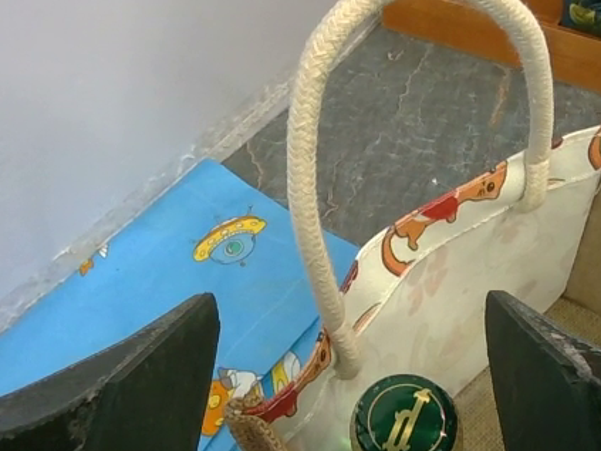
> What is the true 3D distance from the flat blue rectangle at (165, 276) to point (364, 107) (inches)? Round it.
The distance is about 9 inches.
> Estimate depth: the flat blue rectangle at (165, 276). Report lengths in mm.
The flat blue rectangle at (165, 276) sits about 396 millimetres away.
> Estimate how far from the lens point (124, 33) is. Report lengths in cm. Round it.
Looks like 37 centimetres.
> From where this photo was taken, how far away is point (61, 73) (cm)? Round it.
35 centimetres from the camera.
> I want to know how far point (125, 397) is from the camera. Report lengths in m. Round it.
Looks like 0.09 metres.
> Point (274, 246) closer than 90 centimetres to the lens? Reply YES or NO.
YES
